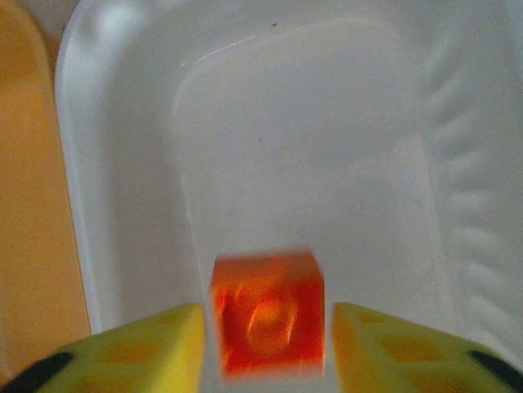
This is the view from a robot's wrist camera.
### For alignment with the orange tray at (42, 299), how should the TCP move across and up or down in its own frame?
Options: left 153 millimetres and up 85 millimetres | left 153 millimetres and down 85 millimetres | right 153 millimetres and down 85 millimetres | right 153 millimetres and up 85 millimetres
left 153 millimetres and down 85 millimetres

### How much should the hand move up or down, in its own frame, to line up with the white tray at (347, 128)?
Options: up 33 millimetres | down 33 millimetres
up 33 millimetres

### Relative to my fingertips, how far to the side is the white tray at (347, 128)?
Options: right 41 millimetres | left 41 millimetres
right 41 millimetres

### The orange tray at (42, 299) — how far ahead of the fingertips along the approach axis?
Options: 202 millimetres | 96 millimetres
96 millimetres

